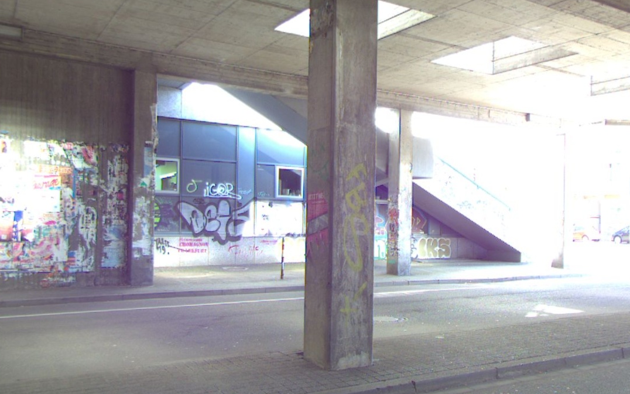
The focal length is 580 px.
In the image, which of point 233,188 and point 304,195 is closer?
point 304,195

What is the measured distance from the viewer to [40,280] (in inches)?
458

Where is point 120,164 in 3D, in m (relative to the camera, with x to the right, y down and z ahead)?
(-4.14, -0.67, 12.43)

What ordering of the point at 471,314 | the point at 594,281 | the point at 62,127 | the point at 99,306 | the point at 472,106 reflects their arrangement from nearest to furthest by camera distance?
1. the point at 471,314
2. the point at 99,306
3. the point at 62,127
4. the point at 594,281
5. the point at 472,106

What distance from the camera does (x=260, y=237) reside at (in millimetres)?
17829

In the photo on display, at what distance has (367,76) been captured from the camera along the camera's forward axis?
5.56 m

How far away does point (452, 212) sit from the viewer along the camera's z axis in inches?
786

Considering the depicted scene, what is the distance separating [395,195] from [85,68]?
326 inches

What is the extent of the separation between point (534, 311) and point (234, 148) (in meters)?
10.7

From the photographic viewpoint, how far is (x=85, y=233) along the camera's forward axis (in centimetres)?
1204

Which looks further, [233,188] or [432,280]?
[233,188]

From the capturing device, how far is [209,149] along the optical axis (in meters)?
17.0

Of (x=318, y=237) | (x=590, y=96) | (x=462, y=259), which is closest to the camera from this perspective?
(x=318, y=237)

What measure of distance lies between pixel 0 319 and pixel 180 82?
938cm

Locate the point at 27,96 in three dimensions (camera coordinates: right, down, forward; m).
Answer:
(-5.65, -1.89, 11.58)

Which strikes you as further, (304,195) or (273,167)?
(273,167)

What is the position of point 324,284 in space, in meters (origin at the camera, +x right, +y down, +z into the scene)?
(0.09, 0.76, 5.21)

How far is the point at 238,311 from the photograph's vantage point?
8.98 metres

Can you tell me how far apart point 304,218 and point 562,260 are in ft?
53.8

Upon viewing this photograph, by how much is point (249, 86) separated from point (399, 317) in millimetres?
7627

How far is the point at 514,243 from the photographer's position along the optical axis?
20877mm

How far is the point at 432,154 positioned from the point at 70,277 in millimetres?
13637

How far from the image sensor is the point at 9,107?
37.4ft
